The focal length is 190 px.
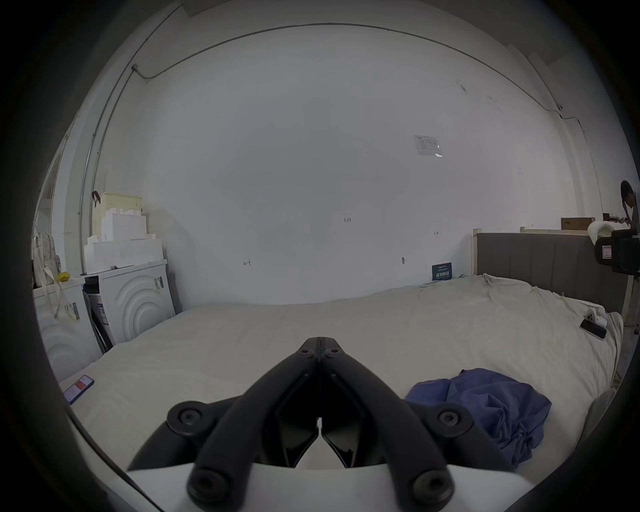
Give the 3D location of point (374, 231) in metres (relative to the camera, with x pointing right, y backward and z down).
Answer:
(0.329, -1.122, -0.156)

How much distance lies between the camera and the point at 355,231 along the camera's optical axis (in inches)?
44.11

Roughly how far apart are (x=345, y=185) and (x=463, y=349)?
3.359ft

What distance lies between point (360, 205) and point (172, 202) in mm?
1345

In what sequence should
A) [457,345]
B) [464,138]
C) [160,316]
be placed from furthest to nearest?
[464,138] → [160,316] → [457,345]

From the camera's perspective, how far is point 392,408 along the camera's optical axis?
0.157ft

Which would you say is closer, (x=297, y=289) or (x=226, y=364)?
(x=226, y=364)

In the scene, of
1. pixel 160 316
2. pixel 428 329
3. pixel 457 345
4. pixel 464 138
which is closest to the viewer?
pixel 457 345

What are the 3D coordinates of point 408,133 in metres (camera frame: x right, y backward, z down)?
(0.623, -1.057, -0.867)

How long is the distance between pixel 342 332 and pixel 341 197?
77.2 cm

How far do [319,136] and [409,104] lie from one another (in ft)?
2.568

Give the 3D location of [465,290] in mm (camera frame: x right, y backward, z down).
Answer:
(783, -819, 185)

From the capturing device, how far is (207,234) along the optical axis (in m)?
1.116

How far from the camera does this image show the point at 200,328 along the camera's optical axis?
2.373ft

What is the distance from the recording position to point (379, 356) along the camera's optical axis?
48.9 cm

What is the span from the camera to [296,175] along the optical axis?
1087 millimetres

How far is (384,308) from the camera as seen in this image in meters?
0.839

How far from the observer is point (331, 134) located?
106.1cm

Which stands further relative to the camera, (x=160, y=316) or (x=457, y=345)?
(x=160, y=316)

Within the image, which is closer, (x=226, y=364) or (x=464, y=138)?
(x=226, y=364)

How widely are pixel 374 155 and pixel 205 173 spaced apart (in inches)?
45.22

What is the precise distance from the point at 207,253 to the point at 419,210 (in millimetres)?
1436

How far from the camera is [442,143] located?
1058 millimetres
